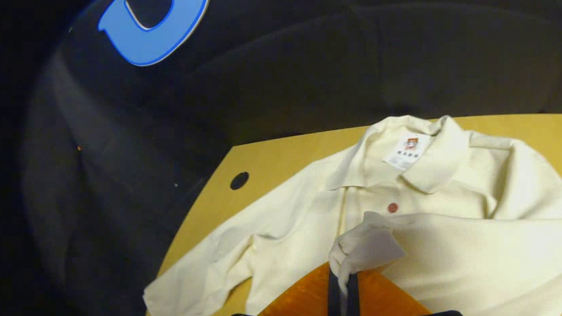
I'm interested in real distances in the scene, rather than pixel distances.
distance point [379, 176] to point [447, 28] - 26.3cm.
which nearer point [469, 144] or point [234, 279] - Point [469, 144].
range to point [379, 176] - 28.0cm.
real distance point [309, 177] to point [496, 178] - 27.9cm.
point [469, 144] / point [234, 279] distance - 42.9cm.
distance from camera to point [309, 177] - 34.9cm.
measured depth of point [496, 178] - 15.6cm.
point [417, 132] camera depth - 31.2cm.
